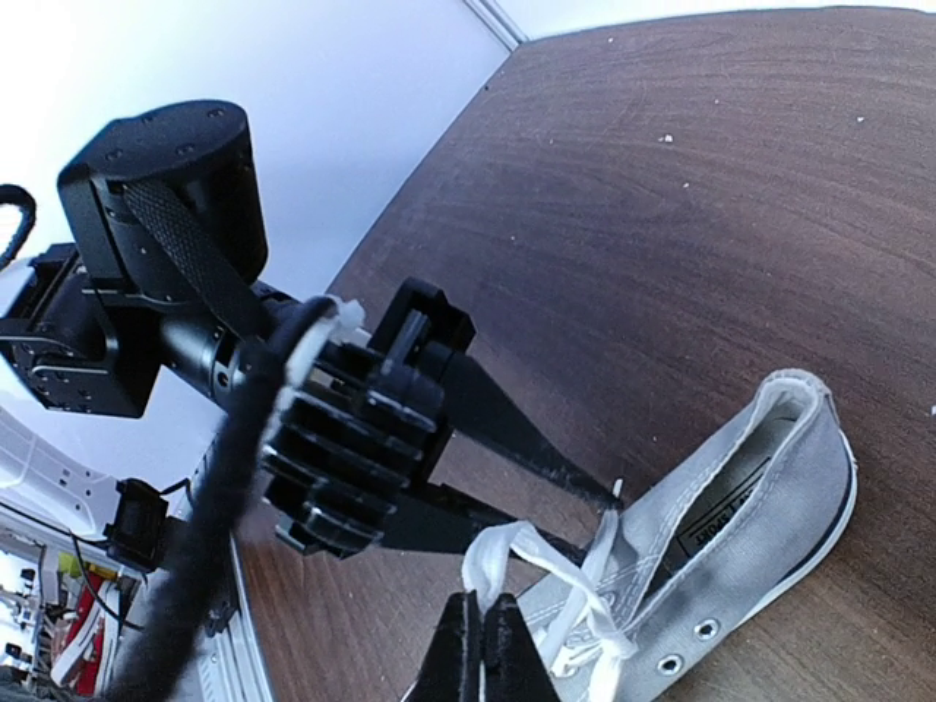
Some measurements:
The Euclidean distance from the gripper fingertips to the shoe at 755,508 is 9 centimeters.
